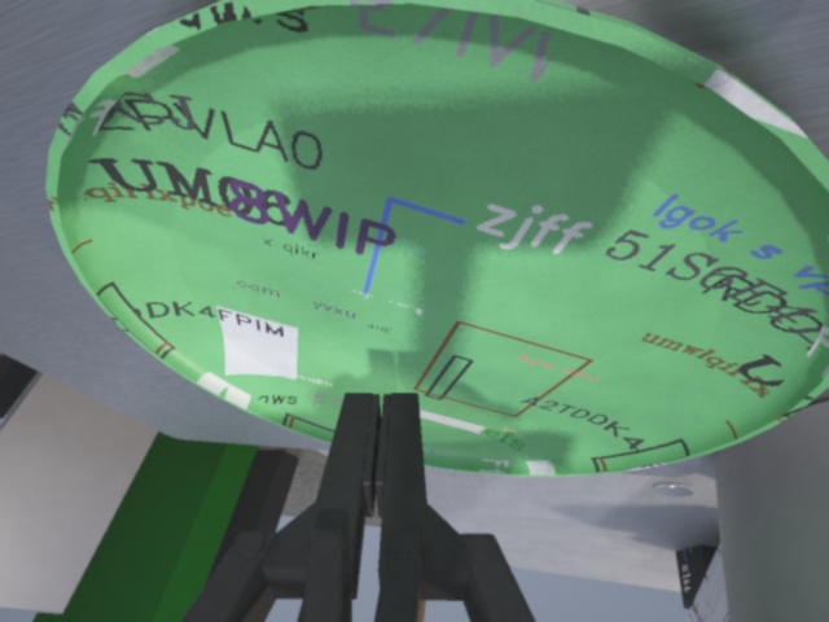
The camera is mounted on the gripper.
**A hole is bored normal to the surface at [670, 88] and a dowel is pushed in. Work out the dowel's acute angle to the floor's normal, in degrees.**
34

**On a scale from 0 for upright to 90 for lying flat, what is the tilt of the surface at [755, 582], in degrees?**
5

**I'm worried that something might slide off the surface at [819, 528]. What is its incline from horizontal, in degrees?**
85

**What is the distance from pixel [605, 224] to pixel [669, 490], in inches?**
9.1

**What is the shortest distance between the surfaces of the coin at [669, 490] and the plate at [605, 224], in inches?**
3.5

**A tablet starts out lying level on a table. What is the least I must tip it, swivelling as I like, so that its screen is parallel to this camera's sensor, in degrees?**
56

